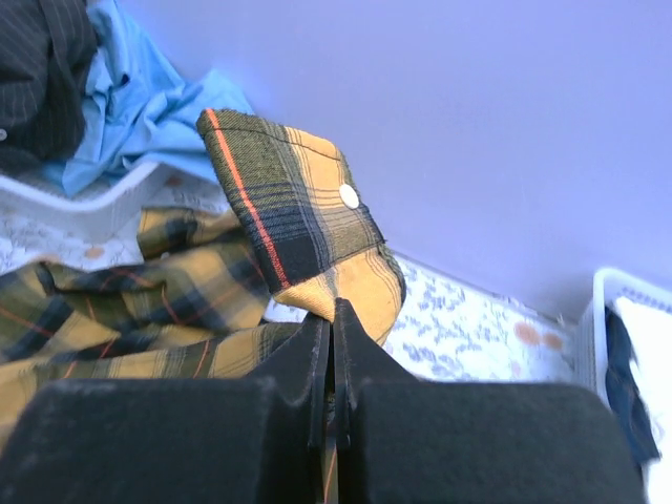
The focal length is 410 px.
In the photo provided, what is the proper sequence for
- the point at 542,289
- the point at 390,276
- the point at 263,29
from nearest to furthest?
1. the point at 390,276
2. the point at 263,29
3. the point at 542,289

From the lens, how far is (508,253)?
59.5 cm

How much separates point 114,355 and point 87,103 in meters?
0.32

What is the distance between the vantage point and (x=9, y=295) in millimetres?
435

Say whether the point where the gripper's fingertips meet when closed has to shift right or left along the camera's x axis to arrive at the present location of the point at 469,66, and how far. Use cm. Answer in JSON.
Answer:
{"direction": "right", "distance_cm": 14.8}

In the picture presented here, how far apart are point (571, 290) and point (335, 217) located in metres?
0.57

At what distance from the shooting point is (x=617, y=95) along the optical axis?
420 millimetres

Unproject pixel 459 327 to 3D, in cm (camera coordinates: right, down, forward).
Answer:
(17.1, 9.8, 57.2)

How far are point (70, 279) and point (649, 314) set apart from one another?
2.328ft

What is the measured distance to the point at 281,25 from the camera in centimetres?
48.8

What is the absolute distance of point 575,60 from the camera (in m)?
0.41

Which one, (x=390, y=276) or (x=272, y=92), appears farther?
(x=272, y=92)

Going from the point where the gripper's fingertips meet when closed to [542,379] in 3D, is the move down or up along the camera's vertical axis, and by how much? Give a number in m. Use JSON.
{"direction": "down", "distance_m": 0.154}

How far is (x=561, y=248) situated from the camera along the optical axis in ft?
1.85

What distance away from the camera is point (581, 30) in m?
0.39

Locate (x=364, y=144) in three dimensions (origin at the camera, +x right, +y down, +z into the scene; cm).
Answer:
(3.8, -15.0, 55.3)

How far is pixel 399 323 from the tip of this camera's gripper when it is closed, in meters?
0.42

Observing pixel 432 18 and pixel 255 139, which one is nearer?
pixel 255 139

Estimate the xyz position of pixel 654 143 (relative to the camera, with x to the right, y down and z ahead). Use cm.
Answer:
(34.3, -12.2, 43.9)

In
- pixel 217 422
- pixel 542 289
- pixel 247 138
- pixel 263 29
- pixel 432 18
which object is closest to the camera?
pixel 217 422

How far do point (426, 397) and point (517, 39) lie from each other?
1.584 ft

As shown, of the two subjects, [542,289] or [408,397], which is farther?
[542,289]

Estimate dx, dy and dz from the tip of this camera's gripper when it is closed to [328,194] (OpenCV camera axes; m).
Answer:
(-0.002, -0.042, 0.006)

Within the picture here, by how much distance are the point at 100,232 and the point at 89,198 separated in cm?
7.4

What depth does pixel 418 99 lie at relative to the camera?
1.609ft

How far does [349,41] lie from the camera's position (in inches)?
18.65

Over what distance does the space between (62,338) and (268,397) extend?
1.626ft
